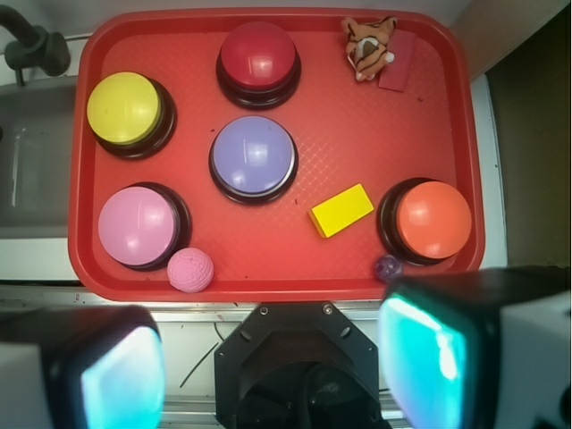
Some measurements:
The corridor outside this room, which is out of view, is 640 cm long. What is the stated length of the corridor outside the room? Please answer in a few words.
640 cm

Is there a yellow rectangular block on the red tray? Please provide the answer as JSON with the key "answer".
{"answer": "yes"}

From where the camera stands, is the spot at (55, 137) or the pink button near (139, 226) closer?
The closer one is the pink button near (139, 226).

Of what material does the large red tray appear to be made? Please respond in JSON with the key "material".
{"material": "plastic"}

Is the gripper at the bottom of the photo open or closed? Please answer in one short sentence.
The gripper is open.

